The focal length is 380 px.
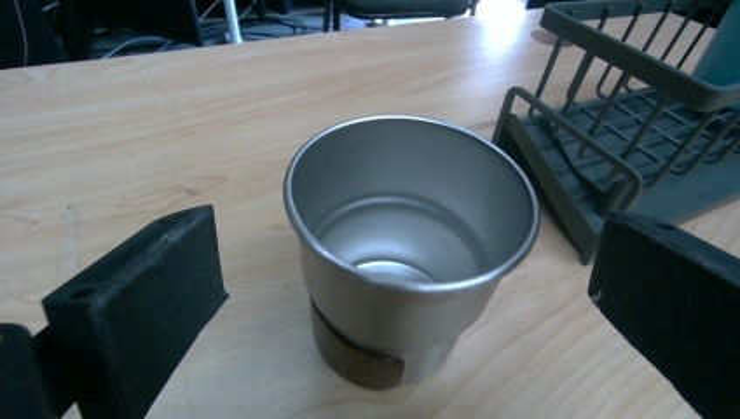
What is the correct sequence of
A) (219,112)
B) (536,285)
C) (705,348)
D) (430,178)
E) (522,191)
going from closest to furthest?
(705,348) → (522,191) → (430,178) → (536,285) → (219,112)

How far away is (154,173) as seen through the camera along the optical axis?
0.774 feet

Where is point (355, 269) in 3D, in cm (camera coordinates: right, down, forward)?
(-0.4, 1.5, 9.5)

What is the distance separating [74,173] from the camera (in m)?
0.232

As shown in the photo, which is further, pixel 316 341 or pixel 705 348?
pixel 316 341

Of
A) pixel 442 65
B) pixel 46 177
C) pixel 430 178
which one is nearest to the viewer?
pixel 430 178

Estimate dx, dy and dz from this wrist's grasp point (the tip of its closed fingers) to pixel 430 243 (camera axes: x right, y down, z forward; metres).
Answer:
(0.019, 0.008, 0.065)

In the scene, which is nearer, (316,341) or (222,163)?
(316,341)

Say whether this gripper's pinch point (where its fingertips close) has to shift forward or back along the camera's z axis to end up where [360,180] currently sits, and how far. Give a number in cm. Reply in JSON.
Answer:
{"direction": "forward", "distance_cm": 4.5}

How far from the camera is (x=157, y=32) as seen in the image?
147.1 cm

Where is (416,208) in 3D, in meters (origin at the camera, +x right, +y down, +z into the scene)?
(0.021, -0.001, 0.171)

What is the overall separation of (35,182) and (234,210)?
123 mm

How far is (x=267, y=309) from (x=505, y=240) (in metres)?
0.111

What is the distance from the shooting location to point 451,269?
0.175 metres

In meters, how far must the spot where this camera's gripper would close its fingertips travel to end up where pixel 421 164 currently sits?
0.051

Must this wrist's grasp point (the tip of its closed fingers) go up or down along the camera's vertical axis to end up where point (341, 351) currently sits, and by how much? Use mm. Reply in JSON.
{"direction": "down", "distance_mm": 45}

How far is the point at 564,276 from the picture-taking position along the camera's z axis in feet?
0.658

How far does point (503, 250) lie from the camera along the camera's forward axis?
13.4 cm

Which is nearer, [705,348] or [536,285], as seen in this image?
[705,348]

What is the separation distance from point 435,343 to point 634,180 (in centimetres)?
12.2

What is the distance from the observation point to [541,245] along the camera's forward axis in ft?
0.705

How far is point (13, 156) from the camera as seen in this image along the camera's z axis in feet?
0.784

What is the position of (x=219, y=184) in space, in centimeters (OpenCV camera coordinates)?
(-9.3, -1.6, 23.3)

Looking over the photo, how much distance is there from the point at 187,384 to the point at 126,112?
21.9 cm

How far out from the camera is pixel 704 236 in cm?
22.7

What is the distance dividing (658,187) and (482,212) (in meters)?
0.150

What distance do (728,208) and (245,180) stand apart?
314 millimetres
